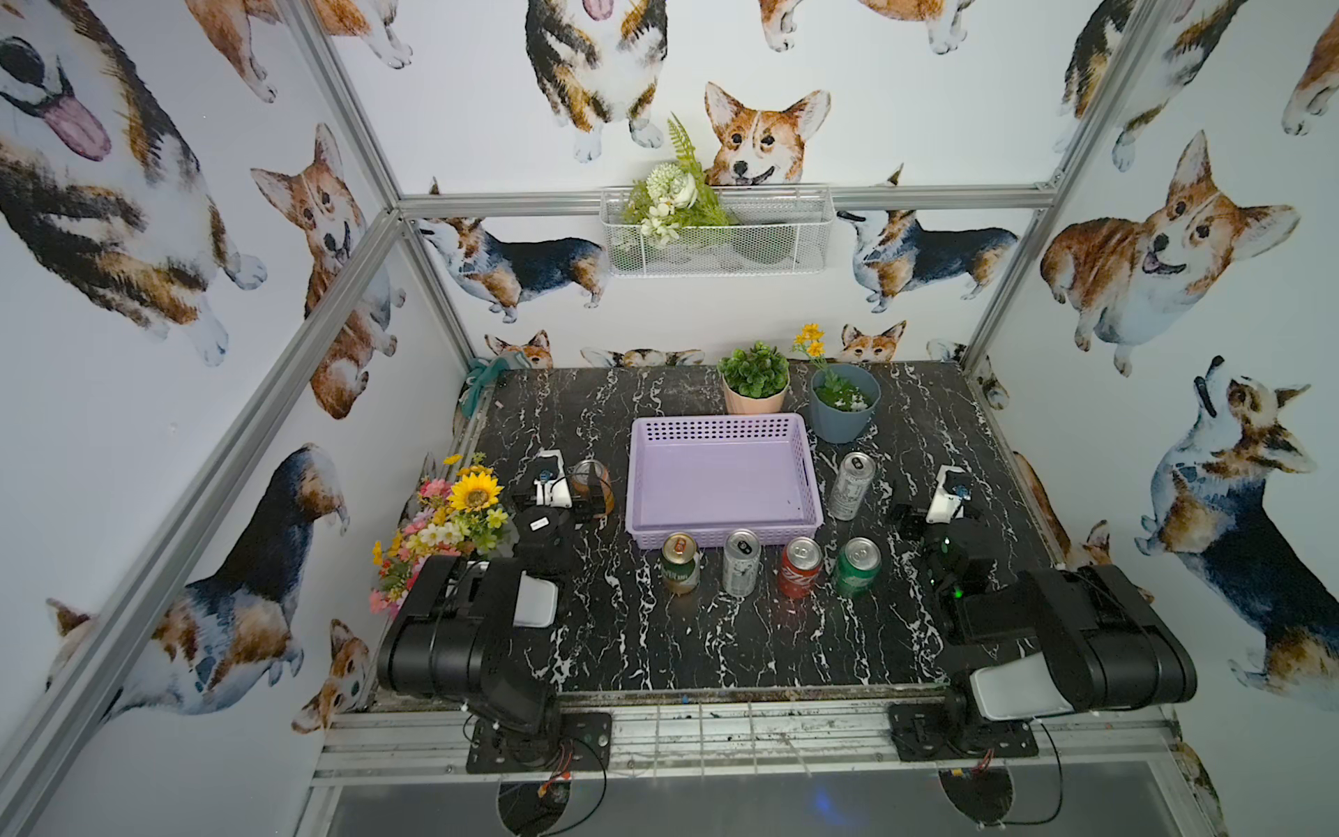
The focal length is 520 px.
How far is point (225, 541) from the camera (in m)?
0.61
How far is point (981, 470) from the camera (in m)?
1.05
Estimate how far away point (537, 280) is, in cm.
109.1
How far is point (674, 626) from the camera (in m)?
0.86
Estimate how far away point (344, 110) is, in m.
0.80
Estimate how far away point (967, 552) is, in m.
0.69
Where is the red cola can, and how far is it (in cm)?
(802, 558), 81.6 cm
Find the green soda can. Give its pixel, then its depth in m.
(859, 560), 0.814 m
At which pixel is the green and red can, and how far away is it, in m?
(681, 559), 0.824 m
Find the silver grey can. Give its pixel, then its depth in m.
(740, 572), 0.804 m
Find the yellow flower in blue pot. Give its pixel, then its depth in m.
(844, 397), 1.083 m
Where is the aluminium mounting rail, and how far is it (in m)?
(828, 739), 0.764 m
